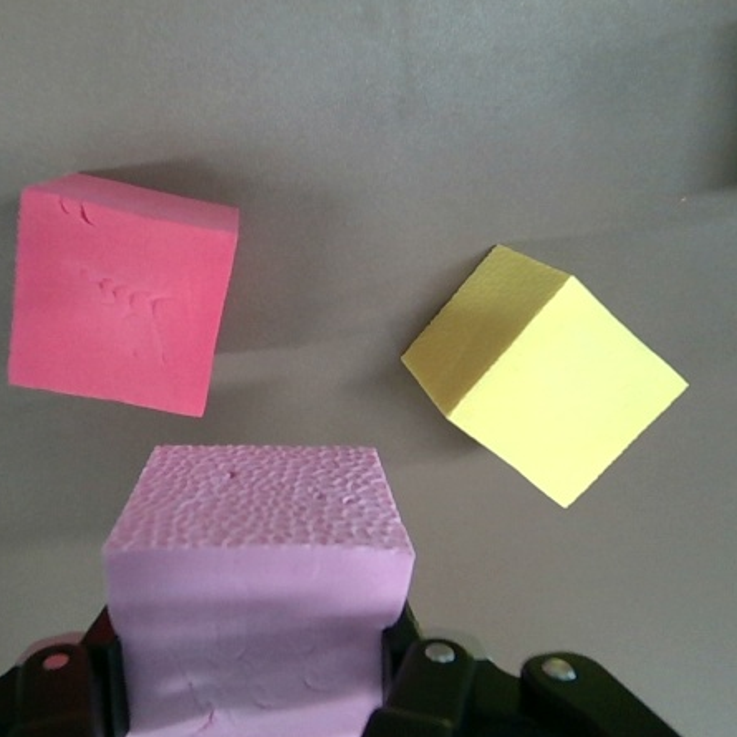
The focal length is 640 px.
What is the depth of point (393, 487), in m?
0.289
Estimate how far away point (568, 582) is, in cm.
31.6
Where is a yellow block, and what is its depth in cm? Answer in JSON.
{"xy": [539, 375], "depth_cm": 21.1}
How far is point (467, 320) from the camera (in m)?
0.238
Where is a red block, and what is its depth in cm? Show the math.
Position in the image: (118, 292)
Opposite edges: (15, 274), (222, 310)
Size in the image = √((222 - 15)² + (310 - 274)²) = 210 px
Real size ≈ 6.1 cm
Distance = focal length · real size / size in the image = 640 · 6.1 / 210 = 18.6 cm
